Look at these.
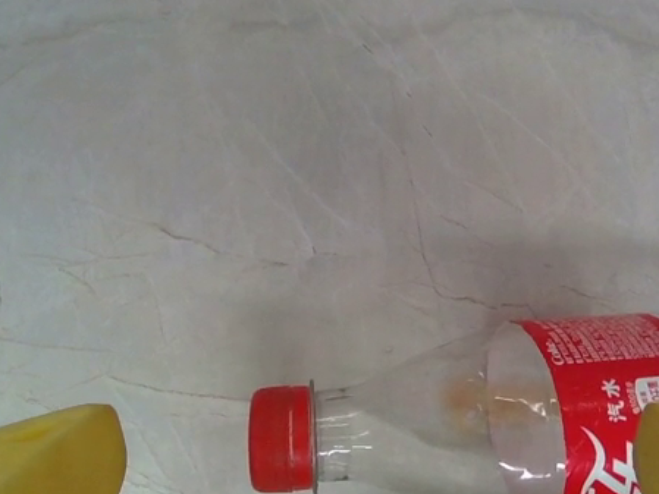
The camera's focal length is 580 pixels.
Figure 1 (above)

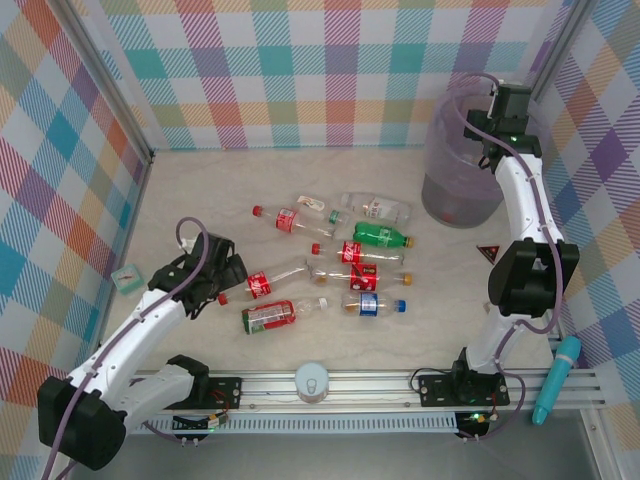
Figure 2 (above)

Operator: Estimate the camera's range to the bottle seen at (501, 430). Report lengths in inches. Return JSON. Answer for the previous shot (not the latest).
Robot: {"value_in": 6.0}
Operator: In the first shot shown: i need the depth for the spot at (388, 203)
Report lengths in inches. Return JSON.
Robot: {"value_in": 8.4}
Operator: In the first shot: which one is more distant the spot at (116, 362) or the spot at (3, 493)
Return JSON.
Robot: {"value": "spot at (116, 362)"}
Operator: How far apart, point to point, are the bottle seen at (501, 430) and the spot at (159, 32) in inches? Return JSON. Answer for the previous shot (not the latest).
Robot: {"value_in": 7.0}
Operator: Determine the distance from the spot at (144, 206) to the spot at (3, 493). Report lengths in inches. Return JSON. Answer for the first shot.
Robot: {"value_in": 5.9}
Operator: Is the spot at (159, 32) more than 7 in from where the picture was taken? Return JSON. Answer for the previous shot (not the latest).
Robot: {"value": true}
